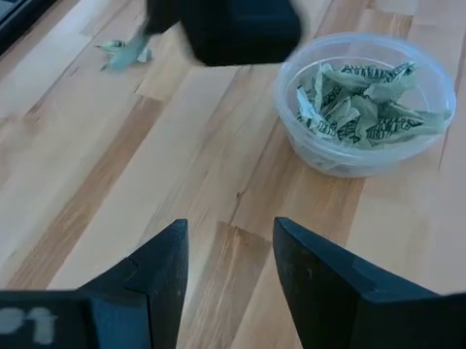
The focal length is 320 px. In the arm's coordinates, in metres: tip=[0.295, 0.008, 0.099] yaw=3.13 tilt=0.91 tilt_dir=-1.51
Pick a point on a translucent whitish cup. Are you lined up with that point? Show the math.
Translucent whitish cup: at (359, 48)
Where the gripper would land if lowered straight down: (237, 296)
Gap right in the picture ≈ 0.097 m
Gap up in the picture ≈ 0.155 m
Picture right, in the arm's axes = (cos(yaw), sin(yaw)) = (cos(3.13), sin(3.13)) = (-1.000, 0.012)
Picture up, in the arm's axes = (-sin(yaw), cos(yaw)) = (-0.012, -1.000)
Move = gap right · picture right + gap up · picture up = 0.097 · (-1.000, 0.012) + 0.155 · (-0.012, -1.000) = (-0.099, -0.154) m
New position = tip + move = (0.295, 0.008) + (-0.099, -0.154) = (0.196, -0.146) m
Distance to move = √((-0.099)² + (-0.154)²) = 0.183 m
Lined up (within 0.02 m)? 0.183 ≥ 0.02, so no
